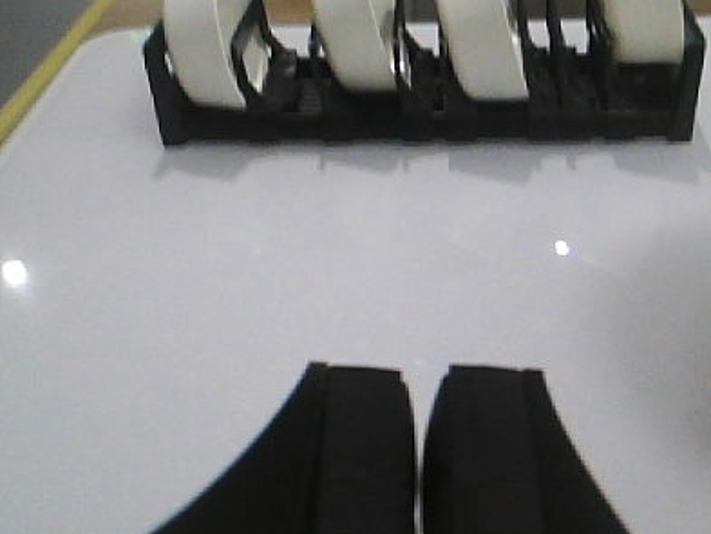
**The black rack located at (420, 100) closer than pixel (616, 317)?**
No.

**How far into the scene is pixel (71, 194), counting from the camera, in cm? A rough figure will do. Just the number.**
65

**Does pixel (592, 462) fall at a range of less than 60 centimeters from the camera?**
Yes.

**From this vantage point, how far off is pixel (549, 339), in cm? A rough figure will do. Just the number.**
49

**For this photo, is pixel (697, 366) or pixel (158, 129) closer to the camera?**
pixel (697, 366)

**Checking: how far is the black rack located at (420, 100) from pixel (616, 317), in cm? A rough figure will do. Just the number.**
25

